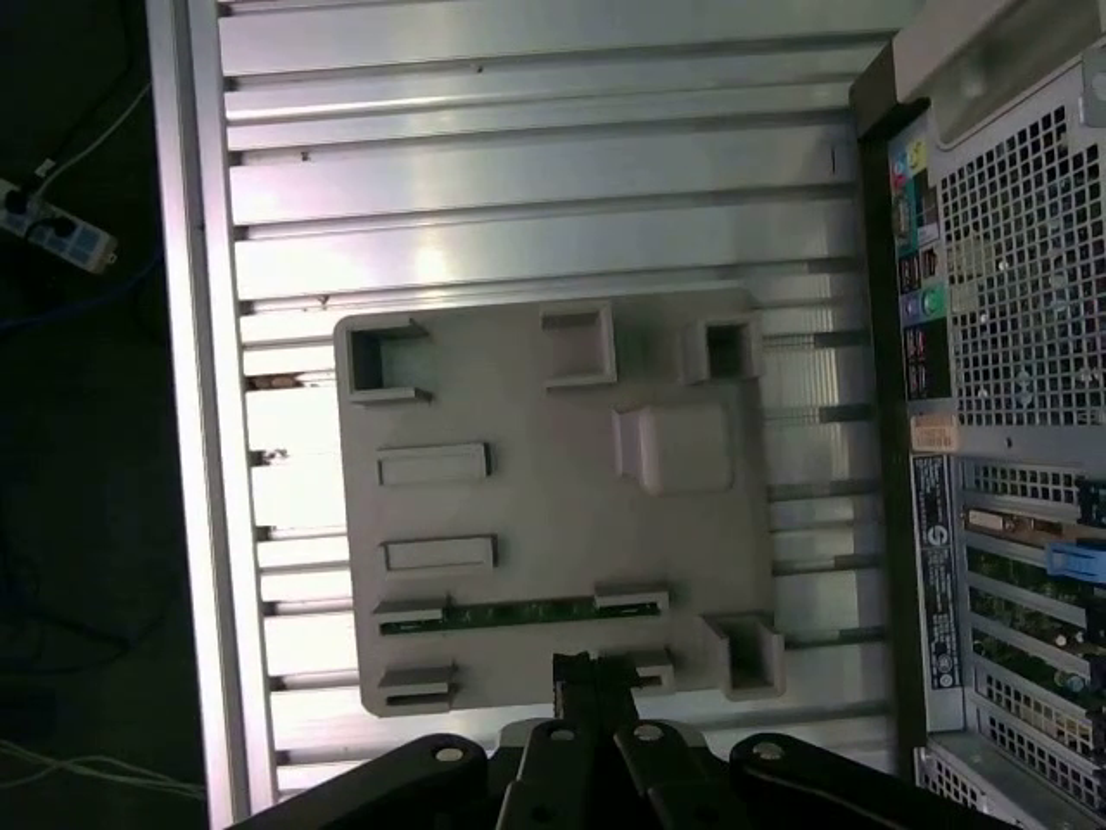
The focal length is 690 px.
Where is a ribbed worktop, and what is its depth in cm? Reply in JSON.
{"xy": [521, 192], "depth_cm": 36.0}
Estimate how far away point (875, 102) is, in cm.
32.4
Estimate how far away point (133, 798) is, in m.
1.184
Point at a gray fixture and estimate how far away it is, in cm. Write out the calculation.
Location: (538, 521)
Endpoints: (347, 521), (766, 491)
Span in pixels = √((766 − 347)² + (521 − 491)²) = 420 px
Physical span ≈ 21.7 cm
Distance from the camera = focal length × physical span ÷ span in pixels = 690 × 21.7 ÷ 420 = 35.6 cm
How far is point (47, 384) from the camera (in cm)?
116.8
